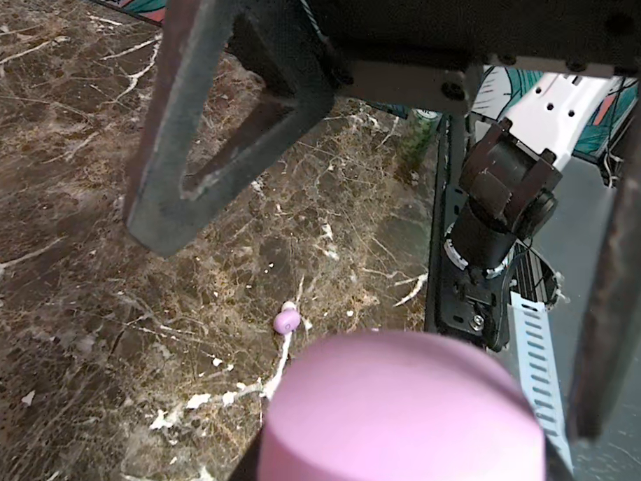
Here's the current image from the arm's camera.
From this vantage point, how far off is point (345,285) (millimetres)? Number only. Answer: 452
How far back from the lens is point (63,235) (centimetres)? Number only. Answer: 42.8
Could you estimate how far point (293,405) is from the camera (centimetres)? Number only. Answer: 6.7
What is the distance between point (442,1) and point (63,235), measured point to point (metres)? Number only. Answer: 0.397
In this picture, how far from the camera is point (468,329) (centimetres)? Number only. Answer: 43.0
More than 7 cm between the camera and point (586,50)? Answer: yes
